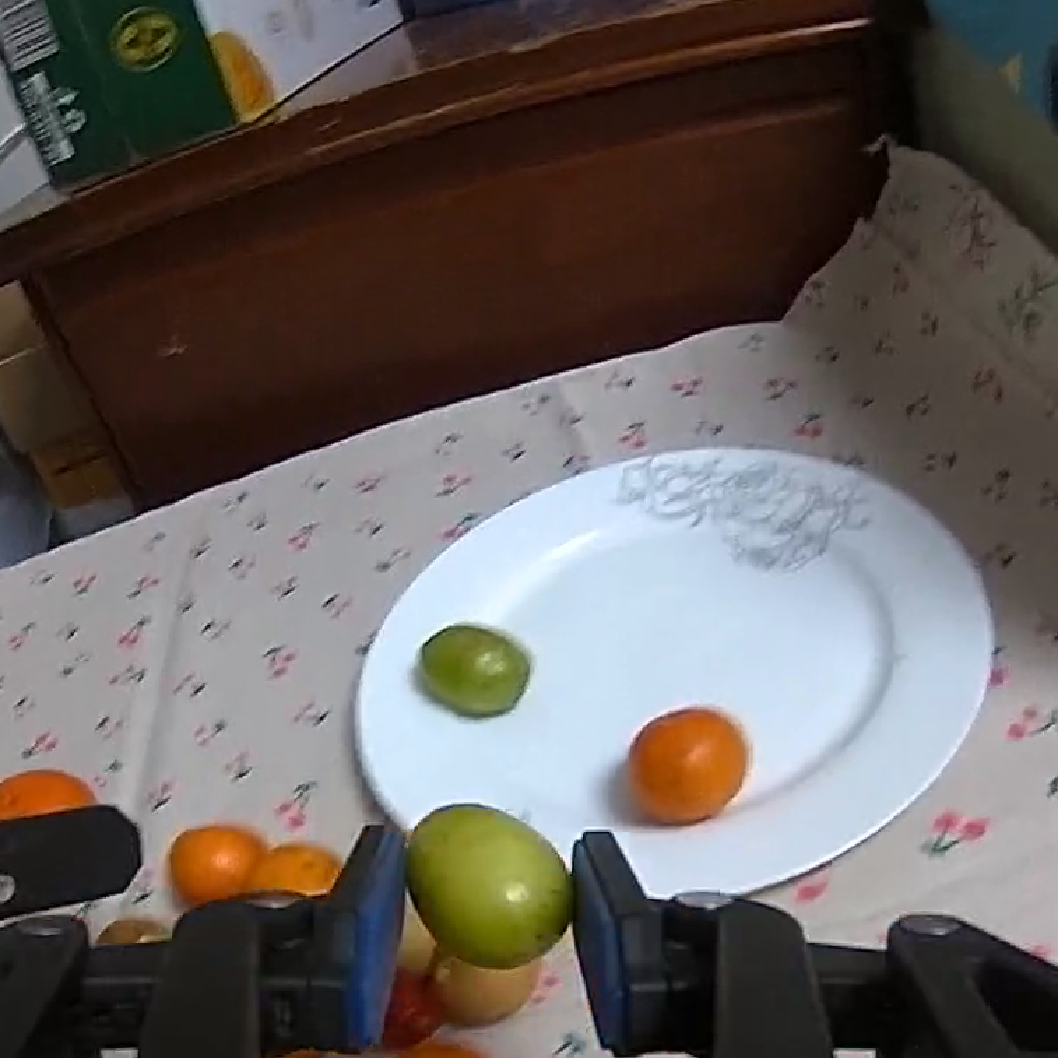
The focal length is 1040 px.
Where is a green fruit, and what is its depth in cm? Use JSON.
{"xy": [492, 889], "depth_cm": 13.6}
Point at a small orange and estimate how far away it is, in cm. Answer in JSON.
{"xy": [213, 857], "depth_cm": 29.4}
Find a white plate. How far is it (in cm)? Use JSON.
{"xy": [787, 593], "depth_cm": 34.0}
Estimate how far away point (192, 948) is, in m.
0.086
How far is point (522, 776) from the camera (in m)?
0.312
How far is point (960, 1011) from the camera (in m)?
0.072
